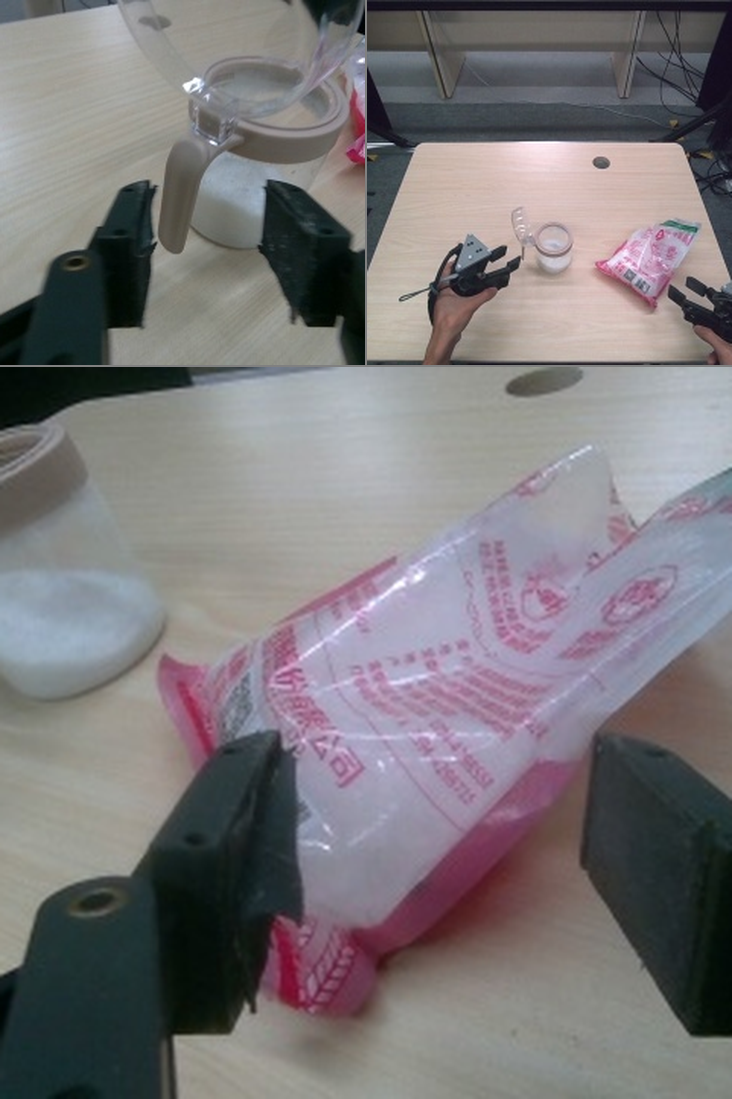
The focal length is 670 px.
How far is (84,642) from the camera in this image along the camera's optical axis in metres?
0.283

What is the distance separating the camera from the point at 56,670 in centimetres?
28.5

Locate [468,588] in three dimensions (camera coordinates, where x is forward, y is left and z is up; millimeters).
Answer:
(187, -29, 41)

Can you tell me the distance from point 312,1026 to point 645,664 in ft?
0.376

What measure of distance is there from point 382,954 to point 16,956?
0.116 meters

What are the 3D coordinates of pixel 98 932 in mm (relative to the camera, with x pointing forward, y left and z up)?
(62, 25, -19)

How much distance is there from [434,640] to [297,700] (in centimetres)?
4.3

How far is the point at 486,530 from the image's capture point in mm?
191

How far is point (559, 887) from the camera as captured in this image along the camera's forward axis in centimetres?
17.1

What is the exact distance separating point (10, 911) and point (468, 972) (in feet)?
0.488

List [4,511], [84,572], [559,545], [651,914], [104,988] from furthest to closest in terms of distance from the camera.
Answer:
[84,572], [4,511], [559,545], [651,914], [104,988]

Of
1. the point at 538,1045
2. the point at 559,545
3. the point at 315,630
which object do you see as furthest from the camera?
the point at 559,545

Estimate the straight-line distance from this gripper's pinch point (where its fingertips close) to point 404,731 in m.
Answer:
0.037

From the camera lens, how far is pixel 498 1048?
14.7 cm

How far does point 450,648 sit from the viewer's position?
183 millimetres

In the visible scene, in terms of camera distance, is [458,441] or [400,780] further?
[458,441]

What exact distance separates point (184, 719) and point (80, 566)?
9.4cm

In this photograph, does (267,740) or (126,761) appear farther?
(126,761)

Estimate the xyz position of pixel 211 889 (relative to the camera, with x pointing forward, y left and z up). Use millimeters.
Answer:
(70, 16, -16)

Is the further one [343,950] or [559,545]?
[559,545]

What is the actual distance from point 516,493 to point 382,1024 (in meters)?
0.151

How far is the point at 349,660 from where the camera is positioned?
176 mm

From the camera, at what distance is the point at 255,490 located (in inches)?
16.24

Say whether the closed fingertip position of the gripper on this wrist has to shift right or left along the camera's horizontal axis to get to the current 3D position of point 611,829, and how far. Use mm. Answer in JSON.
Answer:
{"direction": "right", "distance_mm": 25}

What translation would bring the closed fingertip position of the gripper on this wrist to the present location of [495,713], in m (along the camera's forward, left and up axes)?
(0.038, -0.019, 0.011)

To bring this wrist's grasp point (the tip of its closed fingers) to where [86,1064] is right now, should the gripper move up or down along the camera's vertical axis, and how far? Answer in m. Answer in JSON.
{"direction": "down", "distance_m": 0.018}

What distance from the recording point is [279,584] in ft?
1.048
